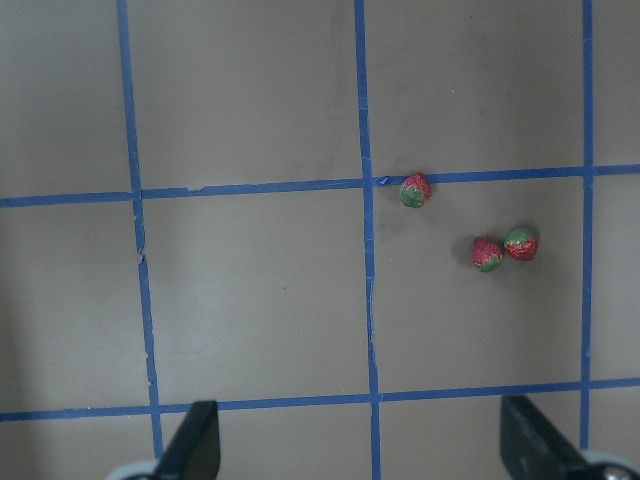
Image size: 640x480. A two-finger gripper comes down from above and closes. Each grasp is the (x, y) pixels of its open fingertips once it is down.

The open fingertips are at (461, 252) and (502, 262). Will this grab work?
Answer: Yes

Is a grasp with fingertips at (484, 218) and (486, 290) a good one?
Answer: Yes

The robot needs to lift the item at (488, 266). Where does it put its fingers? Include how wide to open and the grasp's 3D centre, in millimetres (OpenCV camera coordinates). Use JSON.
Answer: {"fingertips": [[477, 275], [488, 234]], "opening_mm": 45, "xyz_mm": [172, 14, 494]}

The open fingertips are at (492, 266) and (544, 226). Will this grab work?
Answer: No

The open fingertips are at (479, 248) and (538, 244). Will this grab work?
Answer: No

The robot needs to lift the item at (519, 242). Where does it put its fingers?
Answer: [[513, 272], [520, 214]]

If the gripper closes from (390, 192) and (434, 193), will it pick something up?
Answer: Yes

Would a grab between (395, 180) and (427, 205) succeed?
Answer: Yes

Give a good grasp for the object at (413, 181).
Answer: [[412, 163], [413, 217]]

